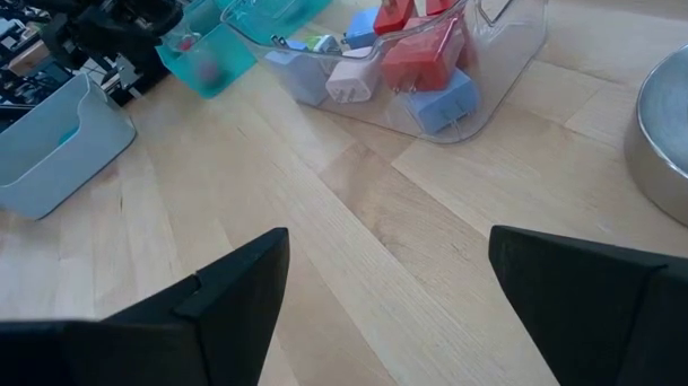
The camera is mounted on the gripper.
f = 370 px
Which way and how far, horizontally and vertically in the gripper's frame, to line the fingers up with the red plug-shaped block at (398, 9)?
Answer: Right: 21 mm / up: 82 mm.
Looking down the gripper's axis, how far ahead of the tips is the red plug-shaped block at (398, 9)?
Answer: 240 mm.
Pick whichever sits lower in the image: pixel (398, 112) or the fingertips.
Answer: The fingertips.
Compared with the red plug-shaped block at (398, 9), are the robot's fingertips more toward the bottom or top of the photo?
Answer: Bottom.
